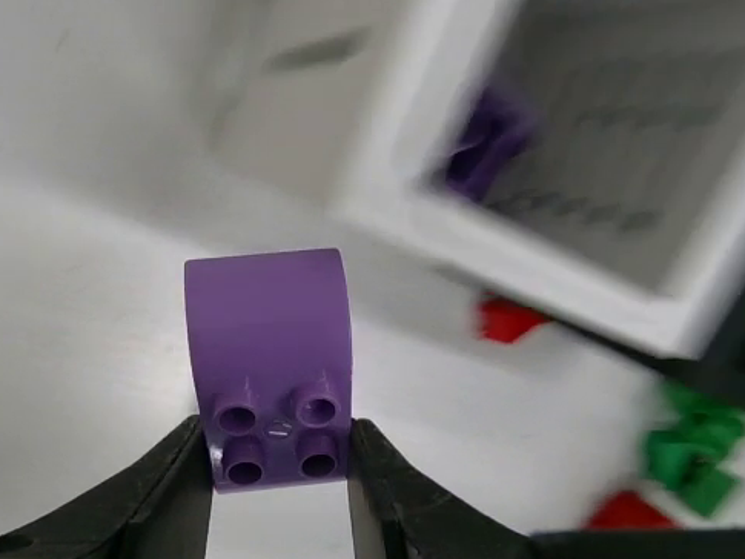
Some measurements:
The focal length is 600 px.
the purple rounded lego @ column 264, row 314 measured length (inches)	2
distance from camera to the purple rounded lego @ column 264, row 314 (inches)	5
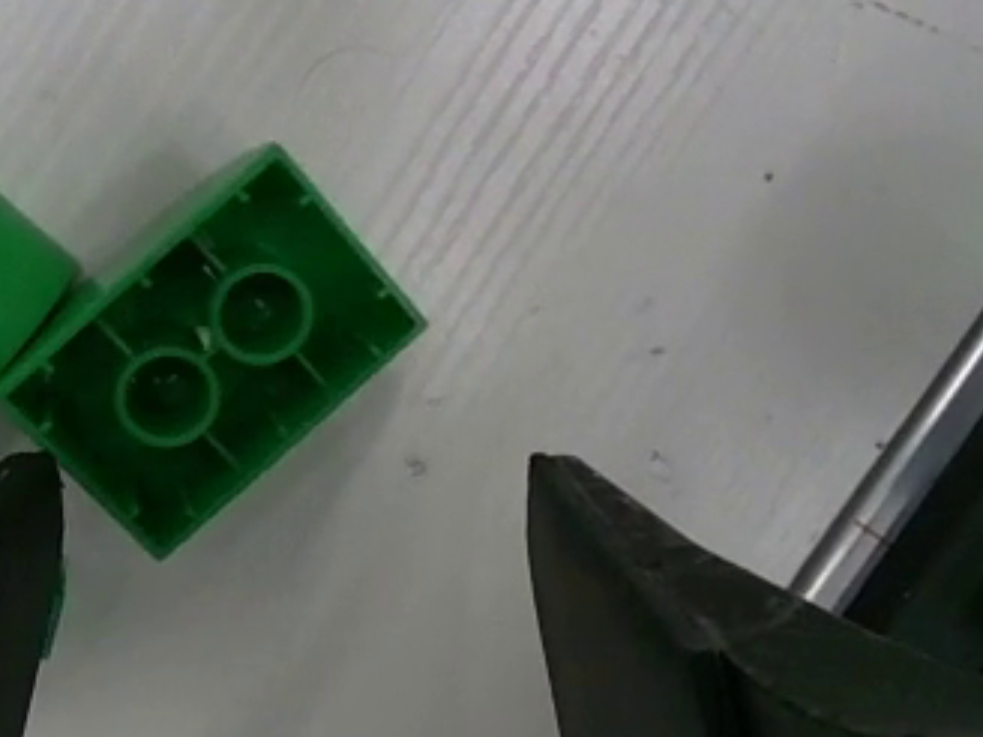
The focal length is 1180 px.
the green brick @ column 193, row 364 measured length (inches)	2
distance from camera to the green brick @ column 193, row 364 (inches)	6
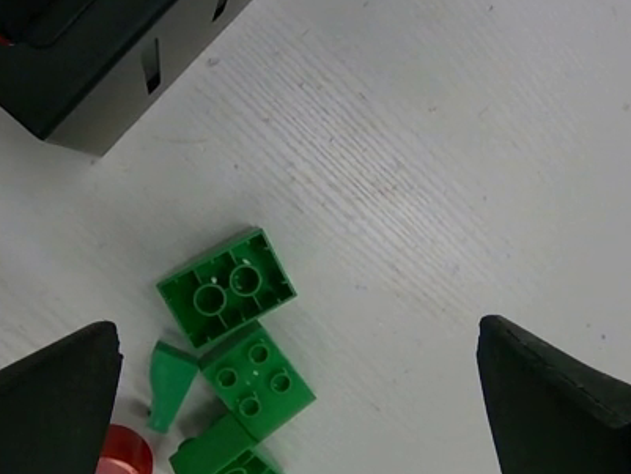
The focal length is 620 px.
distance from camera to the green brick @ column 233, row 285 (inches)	10
